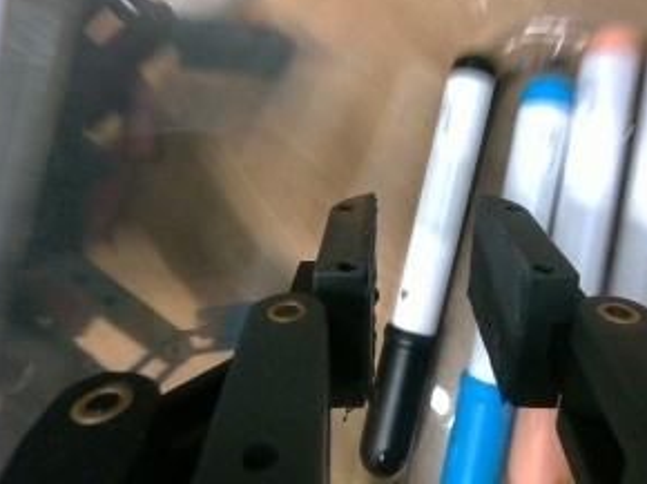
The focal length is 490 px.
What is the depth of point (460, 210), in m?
0.15
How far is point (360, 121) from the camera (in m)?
0.18
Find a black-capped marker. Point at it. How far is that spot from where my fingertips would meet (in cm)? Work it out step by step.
Where the fingertips would meet: at (414, 244), depth: about 11.2 cm
Black-capped marker: at (440, 217), depth: about 14.9 cm
Ahead = object depth - fingertip depth = 14.9 - 11.2 = 3.7 cm
Right of the fingertips: about 1.1 cm
Down from the fingertips: about -0.6 cm
Straight-line distance = sqrt(ahead^2 + right^2 + down^2) = sqrt(3.7^2 + 1.1^2 + (-0.6)^2) = 3.9 cm
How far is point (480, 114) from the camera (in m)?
0.15
